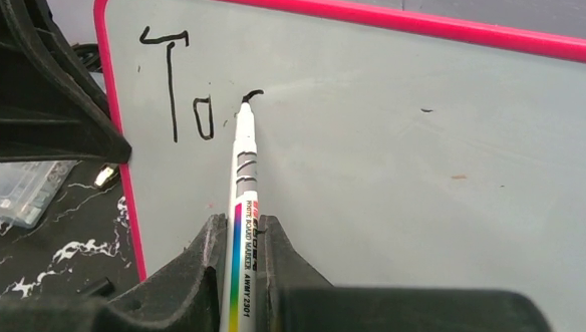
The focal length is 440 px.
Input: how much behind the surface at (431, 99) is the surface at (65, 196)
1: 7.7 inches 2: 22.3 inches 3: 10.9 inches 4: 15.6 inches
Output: 3
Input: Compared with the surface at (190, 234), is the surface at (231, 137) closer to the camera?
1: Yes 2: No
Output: 1
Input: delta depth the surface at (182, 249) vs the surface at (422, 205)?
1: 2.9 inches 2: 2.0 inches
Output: 1
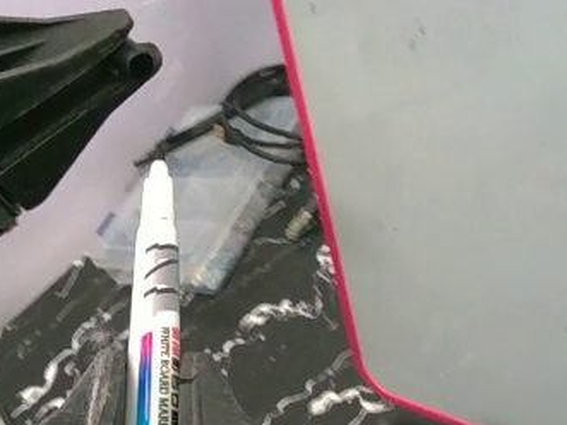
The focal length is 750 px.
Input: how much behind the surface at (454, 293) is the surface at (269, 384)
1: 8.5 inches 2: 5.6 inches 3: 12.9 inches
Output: 2
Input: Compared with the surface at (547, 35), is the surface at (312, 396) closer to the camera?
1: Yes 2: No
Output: 2
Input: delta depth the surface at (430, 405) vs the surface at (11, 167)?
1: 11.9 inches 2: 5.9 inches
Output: 2
